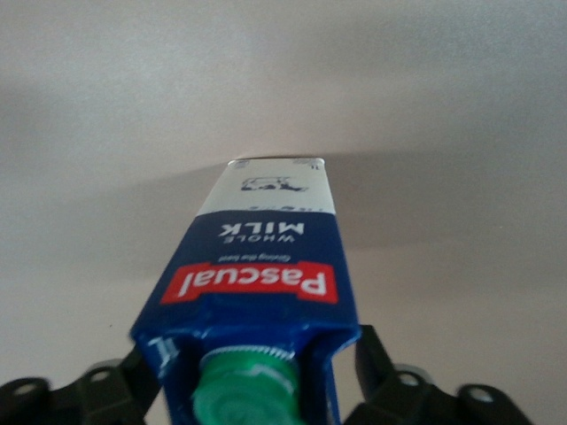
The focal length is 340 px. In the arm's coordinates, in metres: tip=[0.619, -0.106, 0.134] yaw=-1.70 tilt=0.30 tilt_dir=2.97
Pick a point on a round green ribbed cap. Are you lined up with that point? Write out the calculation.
Round green ribbed cap: pixel (244, 398)
Spot straight below the gripper: (275, 227)
Error right in the image ≈ 0.000 m
Error up in the image ≈ 0.038 m (as if seen from straight overhead; perspective puts the point's pixel below the landing spot)
Image right, in the arm's axes = (cos(yaw), sin(yaw)) = (cos(-1.70), sin(-1.70)) = (-0.129, -0.992)
Image up, in the arm's axes = (-sin(yaw), cos(yaw)) = (0.992, -0.129)
Move = error right × image right + error up × image up = 0.000 × (-0.129, -0.992) + 0.038 × (0.992, -0.129) = (0.038, -0.005) m
New position = tip + move = (0.619, -0.106) + (0.038, -0.005) = (0.657, -0.111) m
Length of the move = √(0.038² + (-0.005)²) = 0.038 m
Lined up (within 0.02 m)? 0.038 ≥ 0.02, so no
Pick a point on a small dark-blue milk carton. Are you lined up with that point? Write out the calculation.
Small dark-blue milk carton: pixel (257, 266)
Spot straight below the gripper: (275, 227)
Error right in the image ≈ 0.001 m
Error up in the image ≈ 0.056 m (as if seen from straight overhead; perspective puts the point's pixel below the landing spot)
Image right, in the arm's axes = (cos(yaw), sin(yaw)) = (cos(-1.70), sin(-1.70)) = (-0.129, -0.992)
Image up, in the arm's axes = (-sin(yaw), cos(yaw)) = (0.992, -0.129)
Move = error right × image right + error up × image up = 0.001 × (-0.129, -0.992) + 0.056 × (0.992, -0.129) = (0.055, -0.008) m
New position = tip + move = (0.619, -0.106) + (0.055, -0.008) = (0.674, -0.114) m
Length of the move = √(0.055² + (-0.008)²) = 0.056 m
Lined up (within 0.02 m)? 0.056 ≥ 0.02, so no
